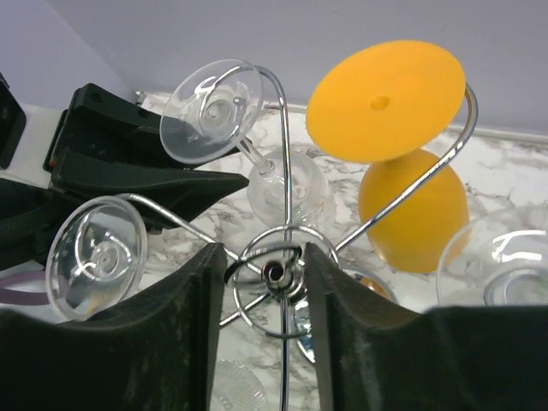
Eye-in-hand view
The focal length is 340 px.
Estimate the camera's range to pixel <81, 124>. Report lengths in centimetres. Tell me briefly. Looking through the camera, pixel <81, 124> is about 22.8 cm away.
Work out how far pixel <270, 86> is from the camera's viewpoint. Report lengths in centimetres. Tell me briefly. By my estimate, pixel <270, 86> is 59.0 cm from the camera.
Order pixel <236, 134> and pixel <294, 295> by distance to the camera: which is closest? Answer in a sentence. Comparing pixel <236, 134> with pixel <294, 295>, the nearer to the camera is pixel <294, 295>.
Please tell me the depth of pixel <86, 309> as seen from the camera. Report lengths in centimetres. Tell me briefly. Pixel <86, 309> appears at a camera distance of 17.3 cm.
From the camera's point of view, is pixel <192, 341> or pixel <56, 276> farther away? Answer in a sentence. Depth comparison of pixel <56, 276> and pixel <192, 341>: the farther is pixel <56, 276>.
